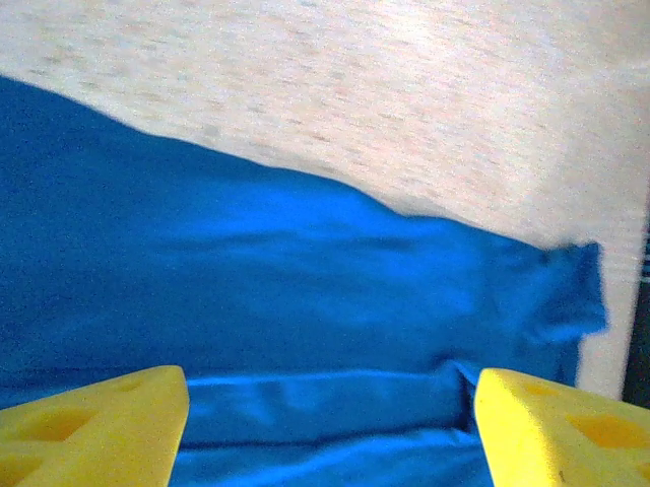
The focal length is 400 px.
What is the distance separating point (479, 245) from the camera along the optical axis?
1.031ft

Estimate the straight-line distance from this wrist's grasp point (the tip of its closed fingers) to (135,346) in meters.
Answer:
0.11

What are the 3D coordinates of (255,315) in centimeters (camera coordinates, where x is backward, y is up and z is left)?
(-20.1, -3.7, 3.5)

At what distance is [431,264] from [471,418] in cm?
14.6

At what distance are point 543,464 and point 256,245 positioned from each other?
6.09 inches

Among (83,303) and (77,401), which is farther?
(83,303)

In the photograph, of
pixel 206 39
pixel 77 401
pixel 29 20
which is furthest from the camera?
pixel 206 39

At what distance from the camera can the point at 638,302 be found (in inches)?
24.77

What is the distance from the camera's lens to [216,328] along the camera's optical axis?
0.19m

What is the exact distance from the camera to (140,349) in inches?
6.62

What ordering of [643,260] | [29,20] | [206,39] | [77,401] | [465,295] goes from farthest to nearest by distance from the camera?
[643,260] → [465,295] → [206,39] → [29,20] → [77,401]

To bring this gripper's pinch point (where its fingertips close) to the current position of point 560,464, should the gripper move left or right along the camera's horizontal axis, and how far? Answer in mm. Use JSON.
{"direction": "right", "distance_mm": 36}

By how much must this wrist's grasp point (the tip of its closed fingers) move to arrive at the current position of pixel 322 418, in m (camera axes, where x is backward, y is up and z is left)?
(-0.141, -0.070, 0.003)

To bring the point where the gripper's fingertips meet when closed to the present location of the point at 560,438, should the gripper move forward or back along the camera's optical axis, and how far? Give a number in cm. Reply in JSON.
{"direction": "back", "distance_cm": 3.2}

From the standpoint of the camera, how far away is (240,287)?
7.65 inches

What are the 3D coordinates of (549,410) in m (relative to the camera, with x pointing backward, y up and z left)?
(-0.069, -0.030, -0.040)

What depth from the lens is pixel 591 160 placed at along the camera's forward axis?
46.1 centimetres

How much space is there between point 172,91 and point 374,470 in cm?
25.9

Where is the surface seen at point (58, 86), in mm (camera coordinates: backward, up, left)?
(-146, 58, 99)

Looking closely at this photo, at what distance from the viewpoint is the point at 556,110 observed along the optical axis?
0.40 metres

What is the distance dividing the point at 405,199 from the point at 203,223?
141mm

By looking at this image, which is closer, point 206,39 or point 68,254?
point 68,254

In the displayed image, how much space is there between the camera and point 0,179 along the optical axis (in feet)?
0.45

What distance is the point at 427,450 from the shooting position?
29.9 cm

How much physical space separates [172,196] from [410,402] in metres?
0.22

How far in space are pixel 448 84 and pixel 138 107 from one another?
8.49 inches

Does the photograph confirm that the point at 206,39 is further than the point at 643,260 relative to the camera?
No
